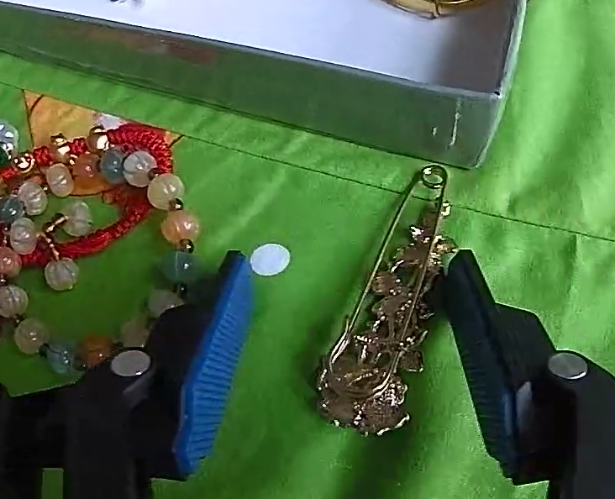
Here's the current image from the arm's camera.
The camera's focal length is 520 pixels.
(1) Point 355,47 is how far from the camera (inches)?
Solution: 6.6
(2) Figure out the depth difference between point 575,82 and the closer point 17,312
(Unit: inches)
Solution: 1.2
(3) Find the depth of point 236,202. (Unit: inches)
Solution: 5.7
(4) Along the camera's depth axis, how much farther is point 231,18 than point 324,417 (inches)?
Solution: 2.5
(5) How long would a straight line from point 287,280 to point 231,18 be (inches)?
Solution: 4.2
